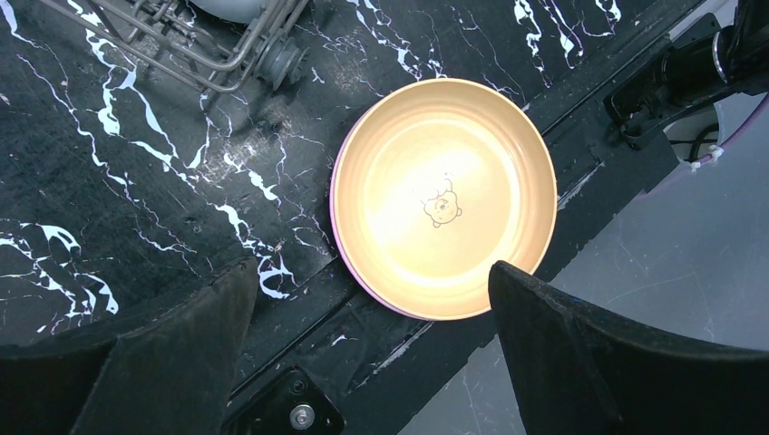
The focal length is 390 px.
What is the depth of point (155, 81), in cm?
29.4
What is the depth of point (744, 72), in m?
0.36
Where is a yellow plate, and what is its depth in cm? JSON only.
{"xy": [444, 197], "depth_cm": 34.8}
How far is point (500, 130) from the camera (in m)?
0.35
